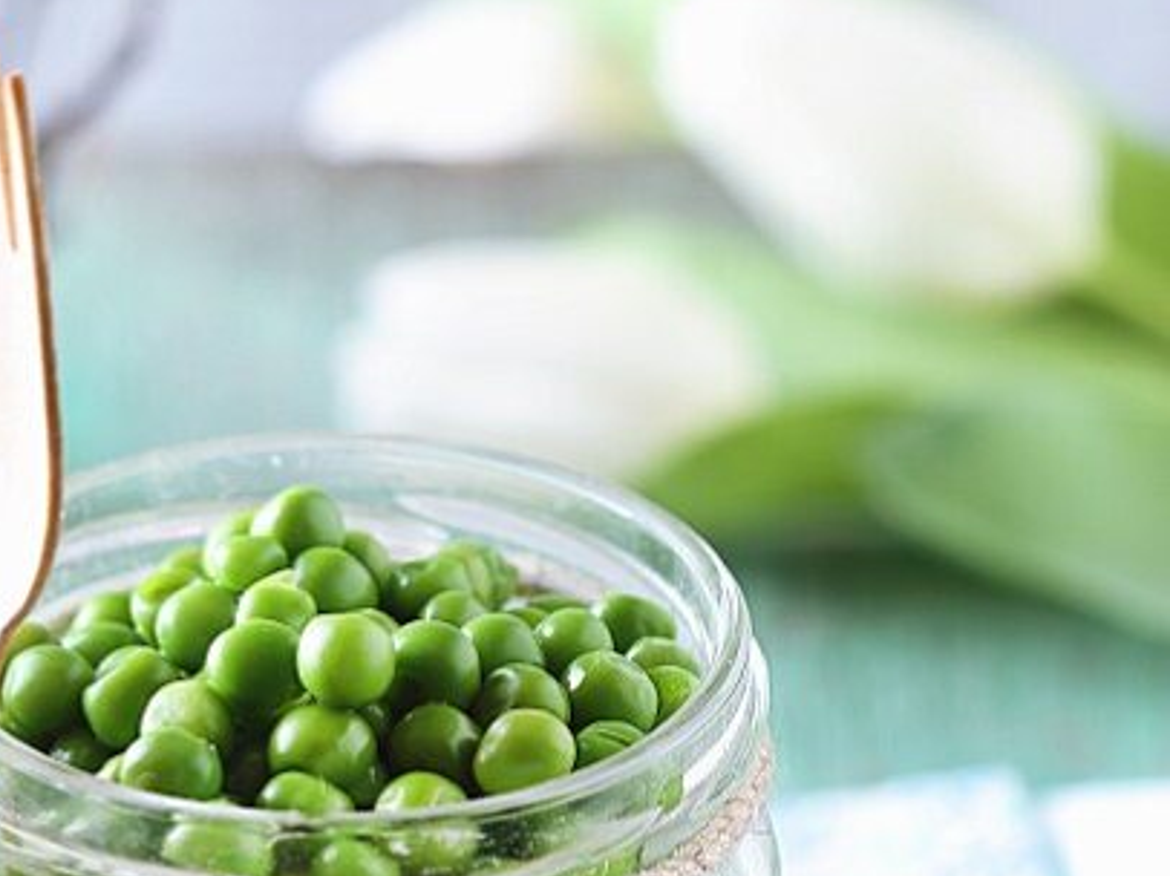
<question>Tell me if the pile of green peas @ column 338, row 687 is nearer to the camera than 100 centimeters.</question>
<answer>Yes.</answer>
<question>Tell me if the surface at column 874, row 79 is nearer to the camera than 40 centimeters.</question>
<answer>No.</answer>
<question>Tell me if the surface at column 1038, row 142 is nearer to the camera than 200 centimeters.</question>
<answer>Yes.</answer>
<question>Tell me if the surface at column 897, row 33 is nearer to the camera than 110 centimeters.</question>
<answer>Yes.</answer>
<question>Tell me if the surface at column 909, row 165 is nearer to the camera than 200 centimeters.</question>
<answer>Yes.</answer>
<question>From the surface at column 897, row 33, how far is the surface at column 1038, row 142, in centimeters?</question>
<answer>2.7 centimeters.</answer>
